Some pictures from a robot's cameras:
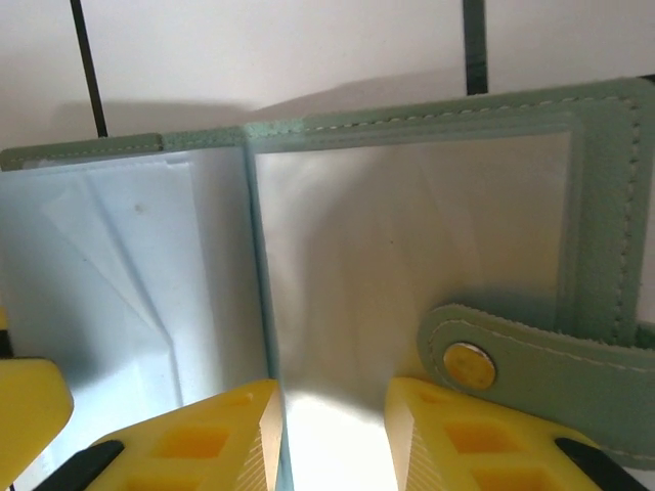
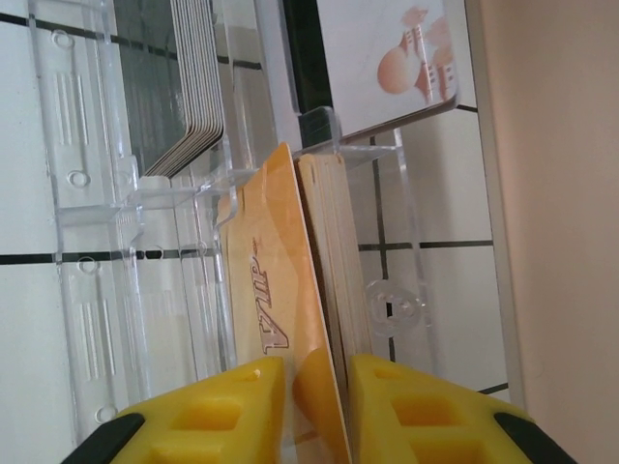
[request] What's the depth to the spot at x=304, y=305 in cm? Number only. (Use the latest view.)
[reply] 9.2
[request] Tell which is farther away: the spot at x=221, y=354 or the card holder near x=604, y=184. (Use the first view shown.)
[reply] spot at x=221, y=354
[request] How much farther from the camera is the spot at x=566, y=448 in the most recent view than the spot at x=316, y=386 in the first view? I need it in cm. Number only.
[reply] 16.1
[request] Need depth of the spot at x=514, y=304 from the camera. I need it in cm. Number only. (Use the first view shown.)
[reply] 7.2
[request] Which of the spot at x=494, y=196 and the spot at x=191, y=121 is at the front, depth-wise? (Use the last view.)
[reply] spot at x=191, y=121
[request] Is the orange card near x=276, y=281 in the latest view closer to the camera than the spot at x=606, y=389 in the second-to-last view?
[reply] nope
